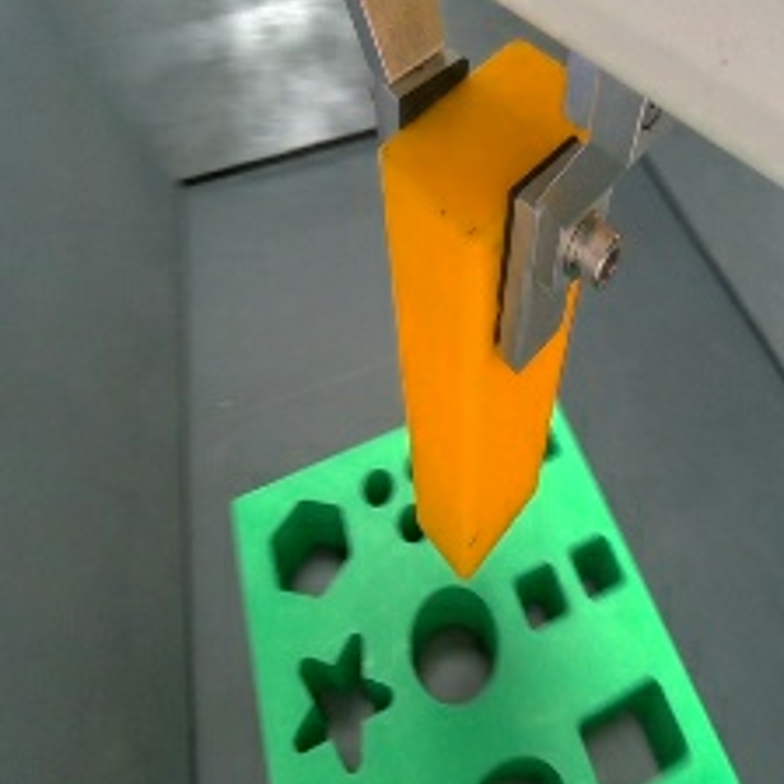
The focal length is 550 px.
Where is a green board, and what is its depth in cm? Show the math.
Pixel: (586, 708)
Edge pixels: (257, 671), (659, 616)
Span in the image = √((659 − 257)² + (671 − 616)²) = 406 px
Real span ≈ 23.7 cm
Depth = focal length × real span / span in the image = 550 × 23.7 / 406 = 32.1 cm
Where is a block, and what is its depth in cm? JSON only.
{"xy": [477, 428], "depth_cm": 16.1}
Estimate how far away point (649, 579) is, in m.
0.387
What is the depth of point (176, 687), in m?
0.347
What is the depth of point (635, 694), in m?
0.317
